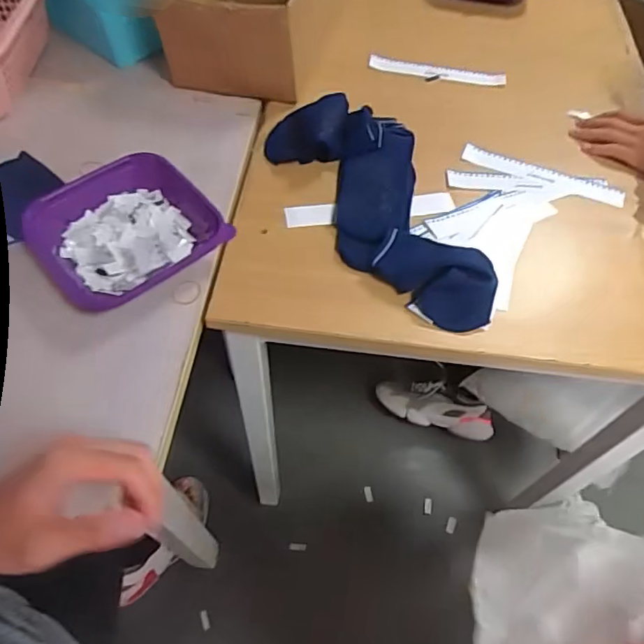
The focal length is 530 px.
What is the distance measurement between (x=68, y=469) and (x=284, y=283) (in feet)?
1.084

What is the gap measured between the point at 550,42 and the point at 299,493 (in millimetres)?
1065

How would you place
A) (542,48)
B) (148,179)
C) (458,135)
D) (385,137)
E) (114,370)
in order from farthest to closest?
(542,48), (458,135), (385,137), (148,179), (114,370)

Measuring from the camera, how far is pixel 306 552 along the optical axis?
1.192 meters

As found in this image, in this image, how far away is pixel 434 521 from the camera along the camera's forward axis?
1.217 m

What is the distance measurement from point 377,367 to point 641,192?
0.750m

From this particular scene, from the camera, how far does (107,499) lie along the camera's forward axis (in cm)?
32.7

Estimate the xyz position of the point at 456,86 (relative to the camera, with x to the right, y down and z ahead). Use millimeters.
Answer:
(216, -377, 857)

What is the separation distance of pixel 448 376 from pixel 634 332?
28.03 inches

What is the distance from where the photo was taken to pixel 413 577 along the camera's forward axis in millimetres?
1153

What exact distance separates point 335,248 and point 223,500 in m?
0.826

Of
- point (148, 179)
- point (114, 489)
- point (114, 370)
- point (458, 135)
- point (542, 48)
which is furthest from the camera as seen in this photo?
point (542, 48)

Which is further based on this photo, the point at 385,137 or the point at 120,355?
the point at 385,137

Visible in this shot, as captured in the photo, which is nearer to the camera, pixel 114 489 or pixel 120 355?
pixel 114 489

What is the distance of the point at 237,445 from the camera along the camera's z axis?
1.294m

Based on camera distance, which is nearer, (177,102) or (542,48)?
(177,102)

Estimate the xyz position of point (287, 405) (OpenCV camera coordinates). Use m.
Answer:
(-0.087, 0.211, 1.350)

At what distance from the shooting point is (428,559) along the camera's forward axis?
117.4 cm

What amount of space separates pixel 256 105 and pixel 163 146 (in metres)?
0.166

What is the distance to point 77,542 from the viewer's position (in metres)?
0.315

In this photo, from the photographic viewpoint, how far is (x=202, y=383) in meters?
1.325

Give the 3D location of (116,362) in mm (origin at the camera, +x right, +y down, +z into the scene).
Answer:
(-212, 42, 552)

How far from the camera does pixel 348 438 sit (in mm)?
1321
